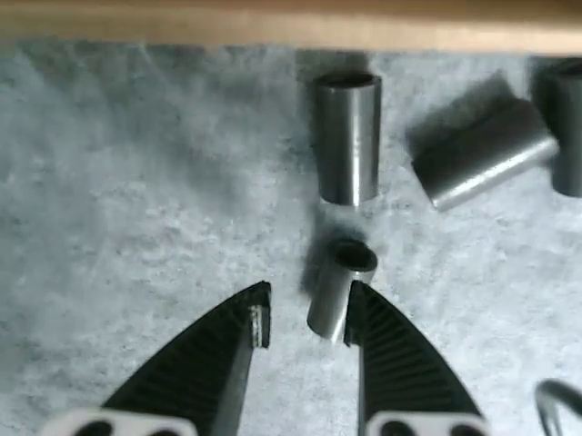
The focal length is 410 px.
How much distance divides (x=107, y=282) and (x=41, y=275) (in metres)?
0.026

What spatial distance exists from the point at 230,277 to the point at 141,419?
0.086 metres

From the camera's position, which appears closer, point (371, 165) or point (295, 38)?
point (295, 38)

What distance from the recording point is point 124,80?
0.119 meters

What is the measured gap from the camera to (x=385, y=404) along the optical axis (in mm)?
81

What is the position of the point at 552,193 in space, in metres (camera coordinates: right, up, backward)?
(0.078, 0.008, -0.127)

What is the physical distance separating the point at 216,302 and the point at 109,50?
3.75 inches

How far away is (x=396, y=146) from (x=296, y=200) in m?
0.036

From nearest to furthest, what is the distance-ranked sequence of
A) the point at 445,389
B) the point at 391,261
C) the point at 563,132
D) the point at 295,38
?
1. the point at 295,38
2. the point at 445,389
3. the point at 563,132
4. the point at 391,261

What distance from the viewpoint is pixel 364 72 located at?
113 mm

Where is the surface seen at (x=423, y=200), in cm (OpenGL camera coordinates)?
(3.9, 0.6, -13.2)

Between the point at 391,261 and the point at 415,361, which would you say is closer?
the point at 415,361

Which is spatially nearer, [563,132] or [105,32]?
[105,32]

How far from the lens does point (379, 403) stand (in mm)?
81

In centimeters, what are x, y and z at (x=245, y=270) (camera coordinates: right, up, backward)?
(-2.1, -1.9, -15.3)

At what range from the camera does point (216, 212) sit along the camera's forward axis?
14.0 centimetres

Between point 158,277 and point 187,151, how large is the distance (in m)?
0.056

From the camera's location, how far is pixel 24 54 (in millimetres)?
117

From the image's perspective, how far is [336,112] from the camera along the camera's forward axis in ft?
0.344

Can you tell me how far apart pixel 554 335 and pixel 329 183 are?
0.113 meters

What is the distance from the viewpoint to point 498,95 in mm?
114

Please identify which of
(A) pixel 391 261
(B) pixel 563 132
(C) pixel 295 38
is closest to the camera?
(C) pixel 295 38

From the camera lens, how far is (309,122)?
12.1 cm
